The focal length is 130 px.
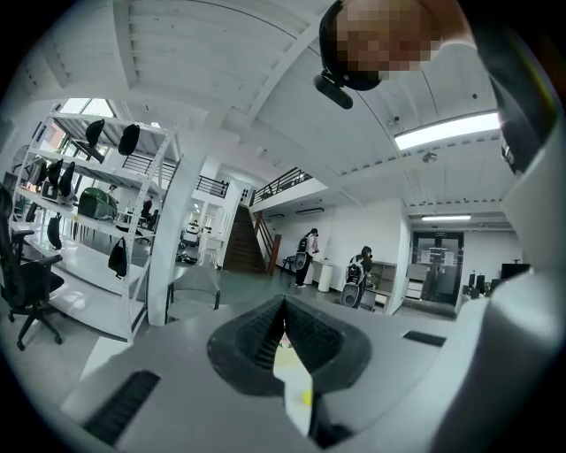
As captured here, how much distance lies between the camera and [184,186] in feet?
3.861

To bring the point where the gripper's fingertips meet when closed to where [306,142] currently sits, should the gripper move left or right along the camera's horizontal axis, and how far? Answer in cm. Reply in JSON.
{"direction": "right", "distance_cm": 39.0}

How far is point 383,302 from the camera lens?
211.6cm

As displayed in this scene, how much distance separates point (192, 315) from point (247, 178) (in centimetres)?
604.3

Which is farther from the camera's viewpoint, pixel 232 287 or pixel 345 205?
pixel 345 205

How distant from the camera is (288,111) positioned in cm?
139.2

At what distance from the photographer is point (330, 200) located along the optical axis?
12.123 feet

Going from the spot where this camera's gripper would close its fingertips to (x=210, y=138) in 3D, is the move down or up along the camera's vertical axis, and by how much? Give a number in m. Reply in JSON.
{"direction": "up", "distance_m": 1.121}

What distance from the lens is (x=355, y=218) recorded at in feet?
10.782

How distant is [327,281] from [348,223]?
1.654 m

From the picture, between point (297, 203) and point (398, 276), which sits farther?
point (297, 203)

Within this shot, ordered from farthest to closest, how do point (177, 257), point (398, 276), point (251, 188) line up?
point (251, 188) > point (177, 257) > point (398, 276)

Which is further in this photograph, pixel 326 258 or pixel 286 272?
pixel 286 272

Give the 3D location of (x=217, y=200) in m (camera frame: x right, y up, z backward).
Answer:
(-3.047, 1.392, -6.028)

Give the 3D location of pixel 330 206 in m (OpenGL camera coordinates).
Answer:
(1.545, 0.711, -4.027)

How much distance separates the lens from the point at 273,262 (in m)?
3.825

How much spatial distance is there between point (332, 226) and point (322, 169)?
197.1cm

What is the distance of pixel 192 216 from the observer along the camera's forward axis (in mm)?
5464

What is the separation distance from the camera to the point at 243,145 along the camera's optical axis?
449.5cm

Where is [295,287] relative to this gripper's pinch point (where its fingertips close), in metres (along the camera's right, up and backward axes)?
(0.343, -1.339, -2.936)

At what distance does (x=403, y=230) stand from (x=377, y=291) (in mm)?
1539

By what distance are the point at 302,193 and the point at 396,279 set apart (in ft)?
9.758

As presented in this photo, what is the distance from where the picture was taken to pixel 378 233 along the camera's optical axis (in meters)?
2.731

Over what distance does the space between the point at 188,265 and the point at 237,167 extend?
15.118ft

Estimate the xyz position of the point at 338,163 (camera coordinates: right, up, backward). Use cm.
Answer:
(103.4, 119.7, -217.0)

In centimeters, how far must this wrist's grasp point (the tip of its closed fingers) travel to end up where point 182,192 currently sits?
153.5

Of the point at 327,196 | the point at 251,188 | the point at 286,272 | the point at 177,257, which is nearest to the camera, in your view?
the point at 177,257
